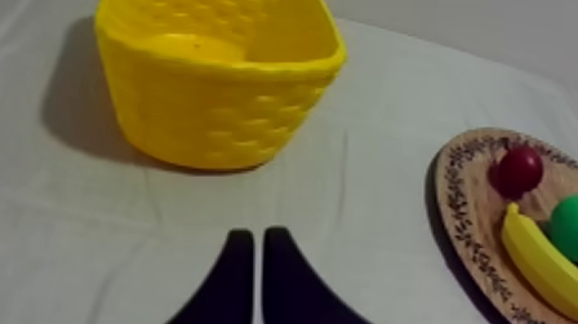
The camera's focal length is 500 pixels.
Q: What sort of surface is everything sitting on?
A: A flat surface covered with a whitish cloth
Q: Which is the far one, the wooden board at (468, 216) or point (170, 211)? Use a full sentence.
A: Between the wooden board at (468, 216) and point (170, 211), the greater distance from the camera belongs to the wooden board at (468, 216).
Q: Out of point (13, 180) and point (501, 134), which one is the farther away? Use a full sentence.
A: Checking point (13, 180) against point (501, 134), the farther from the camera turns out to be point (501, 134).
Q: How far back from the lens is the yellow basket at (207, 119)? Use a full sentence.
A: The distance from the camera to the yellow basket at (207, 119) is 0.352 metres.
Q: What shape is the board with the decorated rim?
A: Round
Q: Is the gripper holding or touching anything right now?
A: No, the gripper doesn't appear to be holding or touching anything.
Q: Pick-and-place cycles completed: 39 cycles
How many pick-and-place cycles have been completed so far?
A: So far, 39 cycles have been completed.
